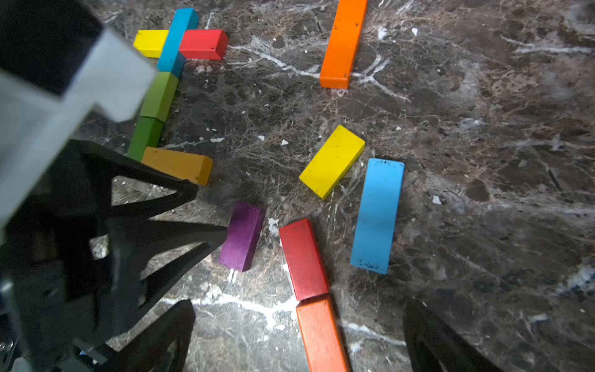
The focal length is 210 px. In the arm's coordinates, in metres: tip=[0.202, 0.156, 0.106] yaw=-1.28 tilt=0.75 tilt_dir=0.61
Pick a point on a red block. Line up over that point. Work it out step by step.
Red block: at (302, 257)
Where the gripper would land: (323, 281)
Error right in the picture: about -0.018 m
Error up in the picture: about 0.018 m
Picture right, in the arm's axes = (cos(yaw), sin(yaw)) = (cos(-1.28), sin(-1.28)) = (0.287, -0.958)
Picture up, in the arm's axes = (-sin(yaw), cos(yaw)) = (0.958, 0.287)
Move = error right * picture right + error up * picture up = -0.018 * (0.287, -0.958) + 0.018 * (0.958, 0.287) = (0.012, 0.022) m
Target = tip + move = (0.202, 0.156) + (0.012, 0.022) = (0.214, 0.178) m
Distance to move = sqrt(0.012^2 + 0.022^2) = 0.025 m
Lined up to begin with (within 0.02 m)? 0.025 >= 0.02, so no
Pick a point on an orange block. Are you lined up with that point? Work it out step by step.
Orange block: at (322, 335)
Where the gripper would land: (323, 281)
Error right in the picture: about -0.002 m
Error up in the picture: about -0.037 m
Picture right, in the arm's axes = (cos(yaw), sin(yaw)) = (cos(-1.28), sin(-1.28)) = (0.287, -0.958)
Picture up, in the arm's axes = (-sin(yaw), cos(yaw)) = (0.958, 0.287)
Move = error right * picture right + error up * picture up = -0.002 * (0.287, -0.958) + (-0.037) * (0.958, 0.287) = (-0.036, -0.009) m
Target = tip + move = (0.202, 0.156) + (-0.036, -0.009) = (0.166, 0.147) m
Distance to move = sqrt((-0.036)^2 + (-0.009)^2) = 0.037 m
Lined up (within 0.02 m)? 0.037 >= 0.02, so no
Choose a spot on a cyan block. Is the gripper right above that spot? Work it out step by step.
Cyan block: at (376, 215)
Where the gripper would land: (323, 281)
Error right in the picture: about 0.045 m
Error up in the picture: about 0.050 m
Picture right, in the arm's axes = (cos(yaw), sin(yaw)) = (cos(-1.28), sin(-1.28)) = (0.287, -0.958)
Picture up, in the arm's axes = (-sin(yaw), cos(yaw)) = (0.958, 0.287)
Move = error right * picture right + error up * picture up = 0.045 * (0.287, -0.958) + 0.050 * (0.958, 0.287) = (0.061, -0.029) m
Target = tip + move = (0.202, 0.156) + (0.061, -0.029) = (0.263, 0.127) m
Distance to move = sqrt(0.061^2 + (-0.029)^2) = 0.068 m
Lined up (within 0.02 m)? 0.068 >= 0.02, so no
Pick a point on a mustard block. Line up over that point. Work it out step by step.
Mustard block: at (178, 164)
Where the gripper would land: (323, 281)
Error right in the picture: about -0.161 m
Error up in the picture: about 0.110 m
Picture right, in the arm's axes = (cos(yaw), sin(yaw)) = (cos(-1.28), sin(-1.28)) = (0.287, -0.958)
Picture up, in the arm's axes = (-sin(yaw), cos(yaw)) = (0.958, 0.287)
Move = error right * picture right + error up * picture up = -0.161 * (0.287, -0.958) + 0.110 * (0.958, 0.287) = (0.059, 0.186) m
Target = tip + move = (0.202, 0.156) + (0.059, 0.186) = (0.261, 0.342) m
Distance to move = sqrt(0.059^2 + 0.186^2) = 0.195 m
Lined up to begin with (within 0.02 m)? 0.195 >= 0.02, so no
